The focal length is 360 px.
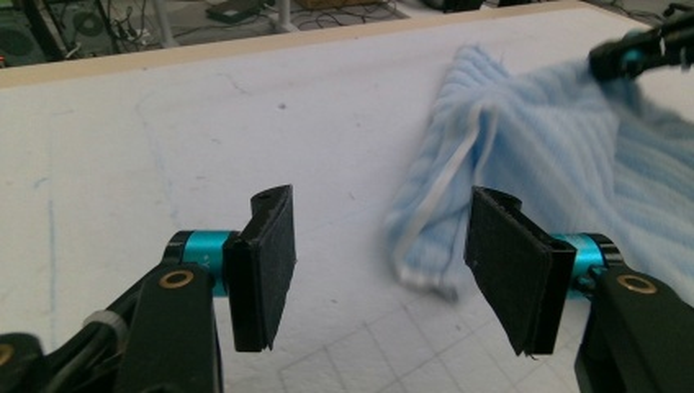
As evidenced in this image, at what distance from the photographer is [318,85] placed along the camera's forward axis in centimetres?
29.0

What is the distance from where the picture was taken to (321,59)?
12.71 inches

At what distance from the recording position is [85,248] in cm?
16.7

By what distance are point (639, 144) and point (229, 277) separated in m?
0.295

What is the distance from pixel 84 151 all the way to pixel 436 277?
21.7 centimetres

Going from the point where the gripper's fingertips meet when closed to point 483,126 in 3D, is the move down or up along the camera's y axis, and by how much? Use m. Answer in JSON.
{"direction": "up", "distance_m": 0.047}

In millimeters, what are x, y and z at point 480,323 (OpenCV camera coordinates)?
(59, 56, 157)

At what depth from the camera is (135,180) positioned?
0.200m

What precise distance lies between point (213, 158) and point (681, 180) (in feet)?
0.984

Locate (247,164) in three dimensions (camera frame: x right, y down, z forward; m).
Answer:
(-0.061, -0.020, 0.217)

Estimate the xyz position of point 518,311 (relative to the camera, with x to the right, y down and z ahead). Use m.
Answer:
(0.038, 0.025, 0.078)

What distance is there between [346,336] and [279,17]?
203.0 centimetres

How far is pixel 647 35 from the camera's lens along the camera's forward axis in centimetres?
23.9

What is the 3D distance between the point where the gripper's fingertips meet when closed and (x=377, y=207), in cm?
8.8

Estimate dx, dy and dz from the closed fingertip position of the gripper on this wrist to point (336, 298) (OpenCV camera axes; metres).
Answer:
(-0.014, 0.039, 0.046)

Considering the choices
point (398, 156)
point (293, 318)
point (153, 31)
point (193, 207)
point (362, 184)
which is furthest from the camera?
point (153, 31)

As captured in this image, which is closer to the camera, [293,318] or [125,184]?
[293,318]

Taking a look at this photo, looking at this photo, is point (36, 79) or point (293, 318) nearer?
point (293, 318)

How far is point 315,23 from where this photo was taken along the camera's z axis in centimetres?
203.8

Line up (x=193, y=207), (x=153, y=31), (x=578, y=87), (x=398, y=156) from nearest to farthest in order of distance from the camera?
(x=193, y=207), (x=398, y=156), (x=578, y=87), (x=153, y=31)

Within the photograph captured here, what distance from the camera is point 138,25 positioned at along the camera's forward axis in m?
1.759

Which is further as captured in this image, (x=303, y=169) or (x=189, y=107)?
(x=189, y=107)

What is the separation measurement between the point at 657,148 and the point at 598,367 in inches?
10.10

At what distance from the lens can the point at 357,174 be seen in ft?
0.719

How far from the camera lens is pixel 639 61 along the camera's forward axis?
24.0cm

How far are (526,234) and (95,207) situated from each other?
20.2 centimetres

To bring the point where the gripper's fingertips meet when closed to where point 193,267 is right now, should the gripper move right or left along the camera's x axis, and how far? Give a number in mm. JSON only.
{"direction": "left", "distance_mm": 40}
